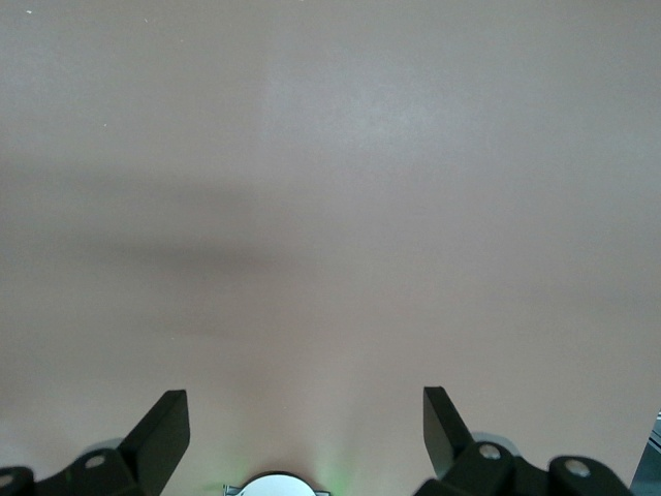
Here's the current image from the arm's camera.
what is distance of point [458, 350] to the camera Close to 0.659 metres.
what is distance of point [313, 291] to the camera Close to 0.614 metres.
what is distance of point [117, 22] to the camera Close to 0.501 metres.
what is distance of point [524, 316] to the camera Close to 0.651 metres.
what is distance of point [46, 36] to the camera Close to 0.500 metres.
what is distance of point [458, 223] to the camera Close to 0.602 metres.
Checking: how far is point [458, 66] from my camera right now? Around 0.543 metres.
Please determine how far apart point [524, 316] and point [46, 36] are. roughly 0.787 metres
